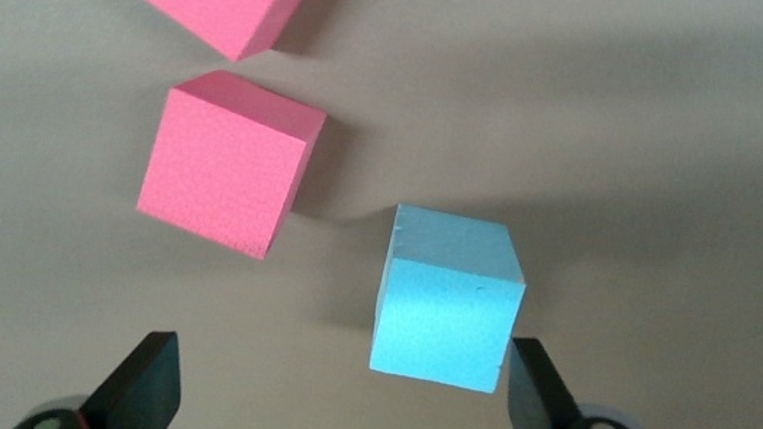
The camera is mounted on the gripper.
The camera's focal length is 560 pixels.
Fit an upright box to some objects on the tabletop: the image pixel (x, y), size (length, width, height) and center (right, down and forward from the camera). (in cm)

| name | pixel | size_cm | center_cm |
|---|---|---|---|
| pink cube | [228, 161] | [6.3, 6.1, 5.9] | [-6.6, -2.8, 26.5] |

